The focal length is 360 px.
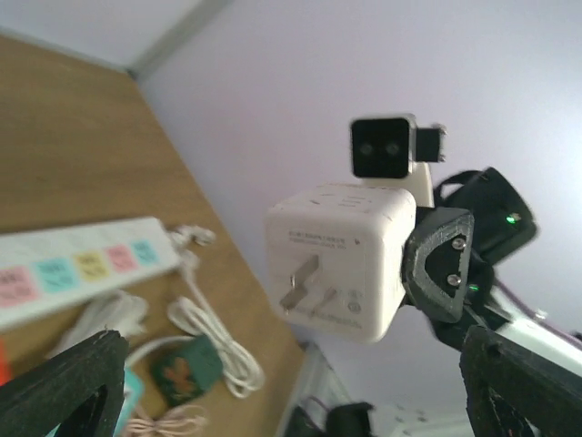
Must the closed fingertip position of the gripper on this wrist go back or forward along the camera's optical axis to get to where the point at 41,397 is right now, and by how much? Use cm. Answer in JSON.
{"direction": "back", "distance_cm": 3.1}

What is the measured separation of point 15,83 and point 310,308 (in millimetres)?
528

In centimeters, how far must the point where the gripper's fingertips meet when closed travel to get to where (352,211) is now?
6.8

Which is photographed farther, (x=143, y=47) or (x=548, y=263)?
(x=143, y=47)

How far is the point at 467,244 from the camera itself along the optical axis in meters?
0.206

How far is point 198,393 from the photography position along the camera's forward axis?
39.5 centimetres

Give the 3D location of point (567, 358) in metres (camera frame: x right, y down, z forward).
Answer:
(0.289, 0.141, 0.366)

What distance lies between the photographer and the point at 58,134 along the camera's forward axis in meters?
0.482

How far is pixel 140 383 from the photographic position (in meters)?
0.360

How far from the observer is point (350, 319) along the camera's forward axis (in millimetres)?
147

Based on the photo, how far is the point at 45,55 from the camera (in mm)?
543

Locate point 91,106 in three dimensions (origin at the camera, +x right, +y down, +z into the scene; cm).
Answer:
(-32.2, -18.7, 57.4)

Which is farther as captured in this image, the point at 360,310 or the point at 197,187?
the point at 197,187

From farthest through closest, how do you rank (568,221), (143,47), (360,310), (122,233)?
(143,47) > (568,221) > (122,233) > (360,310)

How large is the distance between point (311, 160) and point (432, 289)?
0.585 metres

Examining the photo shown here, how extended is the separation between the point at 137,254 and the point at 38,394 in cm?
41.3

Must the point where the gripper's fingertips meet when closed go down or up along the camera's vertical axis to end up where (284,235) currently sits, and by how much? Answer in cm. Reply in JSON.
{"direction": "up", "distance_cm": 2.9}

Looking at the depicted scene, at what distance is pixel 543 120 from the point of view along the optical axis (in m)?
0.622

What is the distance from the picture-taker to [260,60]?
2.390 ft

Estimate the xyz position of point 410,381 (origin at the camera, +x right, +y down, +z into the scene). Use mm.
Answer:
(265, 347, 777)

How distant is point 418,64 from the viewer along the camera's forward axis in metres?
0.659

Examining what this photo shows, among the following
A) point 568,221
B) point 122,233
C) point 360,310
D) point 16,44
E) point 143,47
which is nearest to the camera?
point 360,310

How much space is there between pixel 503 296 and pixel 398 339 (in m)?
0.436

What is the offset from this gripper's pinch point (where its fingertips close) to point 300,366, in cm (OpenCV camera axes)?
(2.1, 25.8, 62.6)

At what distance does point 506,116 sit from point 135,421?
28.71 inches

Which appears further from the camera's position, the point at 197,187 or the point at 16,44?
the point at 197,187

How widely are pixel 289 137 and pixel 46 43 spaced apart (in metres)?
0.446
